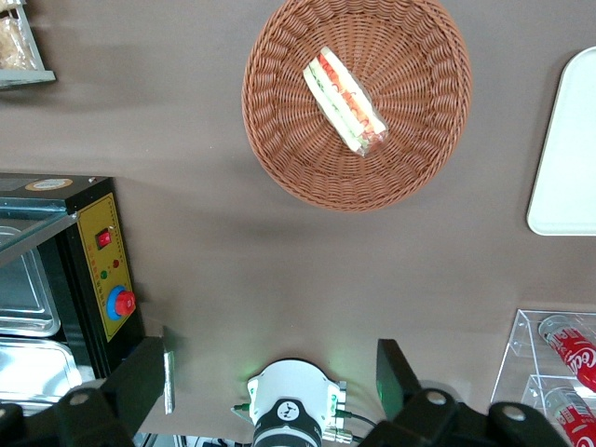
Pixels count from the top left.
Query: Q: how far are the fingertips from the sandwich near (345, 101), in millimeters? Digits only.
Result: 336
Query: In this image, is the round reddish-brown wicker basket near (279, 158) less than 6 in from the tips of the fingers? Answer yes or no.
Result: No.
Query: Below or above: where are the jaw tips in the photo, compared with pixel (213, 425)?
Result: Above.
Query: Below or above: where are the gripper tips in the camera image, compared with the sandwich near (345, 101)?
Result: Below.
